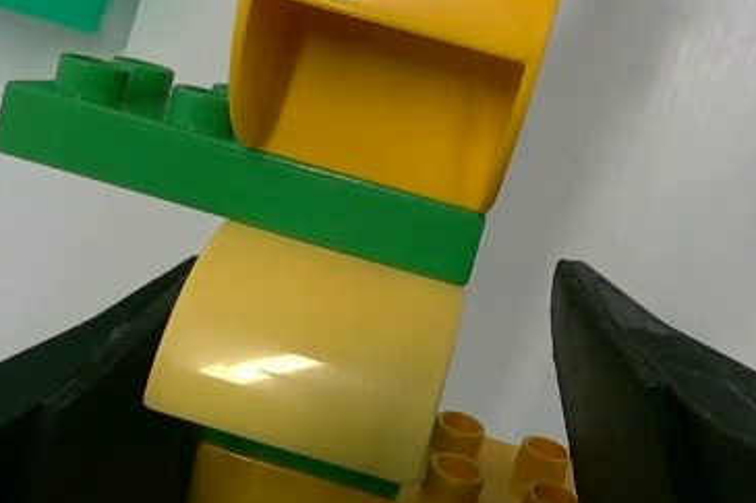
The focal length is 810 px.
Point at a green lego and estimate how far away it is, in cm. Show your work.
Pixel: (110, 123)
Edges: (6, 87), (481, 226)
Span in the image = sqrt((481 - 6)**2 + (226 - 87)**2) = 495 px
Physical span ~ 6.1 cm
Distance from the camera = focal length * physical span / span in the image = 810 * 6.1 / 495 = 10.0 cm
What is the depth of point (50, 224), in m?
0.385
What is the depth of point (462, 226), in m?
0.094
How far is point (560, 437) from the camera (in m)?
0.329
